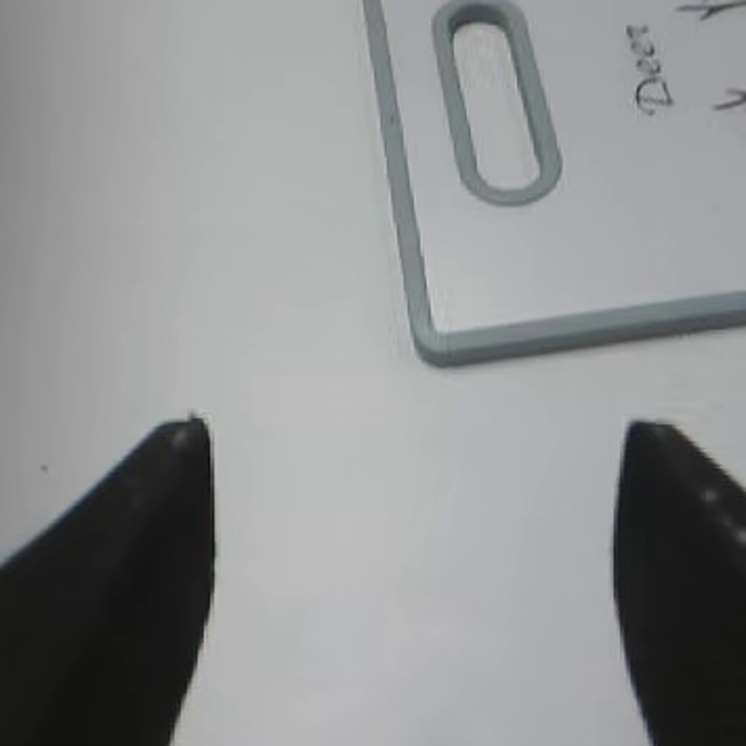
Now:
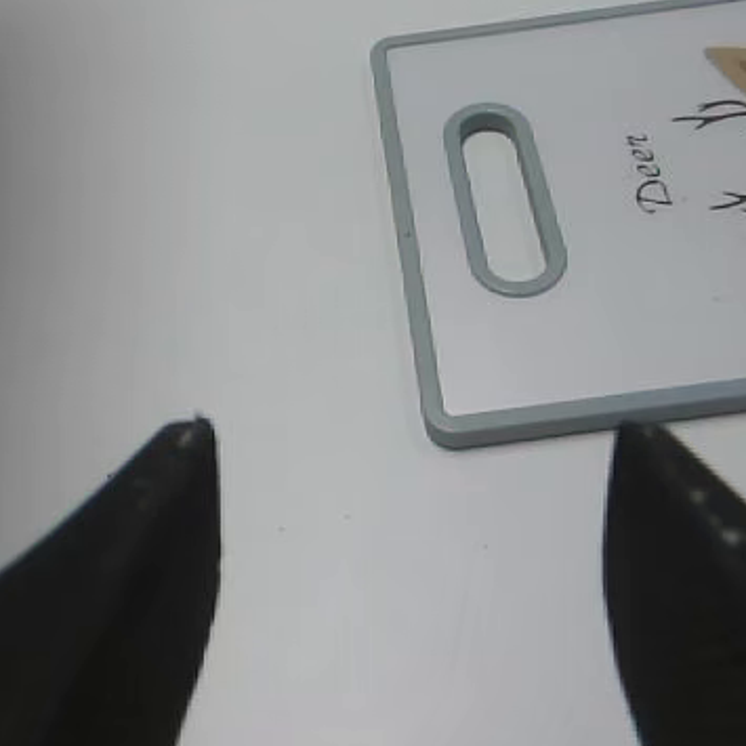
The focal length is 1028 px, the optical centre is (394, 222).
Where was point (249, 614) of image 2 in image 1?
[236, 537]
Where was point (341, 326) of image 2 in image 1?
[326, 238]
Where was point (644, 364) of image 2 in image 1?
[640, 276]
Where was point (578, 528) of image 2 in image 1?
[571, 446]
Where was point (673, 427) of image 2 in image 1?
[669, 341]
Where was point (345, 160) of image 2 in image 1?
[327, 56]
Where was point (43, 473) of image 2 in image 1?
[20, 394]
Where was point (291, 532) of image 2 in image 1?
[277, 453]
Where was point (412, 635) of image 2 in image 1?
[402, 556]
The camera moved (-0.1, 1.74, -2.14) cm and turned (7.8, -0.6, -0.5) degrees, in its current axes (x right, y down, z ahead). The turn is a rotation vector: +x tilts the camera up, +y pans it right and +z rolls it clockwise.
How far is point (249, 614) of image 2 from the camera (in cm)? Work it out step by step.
Match in image 1: (236, 537)
Lens distortion: small
Corrected for the turn = (236, 537) rotated by (-7.8, 0.6, 0.5) degrees = (235, 696)
Parallax in y = 696 - 614 = 82 px
Pixels from centre = 696 - 222 = 474 px
Depth = (focal length * move down - pixels from centre * move ahead) / parallax = (1028 * 1.74 - 474 * (-2.14)) / 82 = (1788.72 - (-1014.36)) / 82 = 2803.08 / 82 = 34.2 cm
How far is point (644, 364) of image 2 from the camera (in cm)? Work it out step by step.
Match in image 1: (640, 276)
Lens distortion: small
Corrected for the turn = (640, 276) rotated by (-7.8, 0.6, 0.5) degrees = (655, 421)
Parallax in y = 421 - 364 = 57 px
Pixels from centre = 421 - 222 = 199 px
Depth = (focal length * move down - pixels from centre * move ahead) / parallax = (1028 * 1.74 - 199 * (-2.14)) / 57 = (1788.72 - (-425.86)) / 57 = 2214.58 / 57 = 38.9 cm
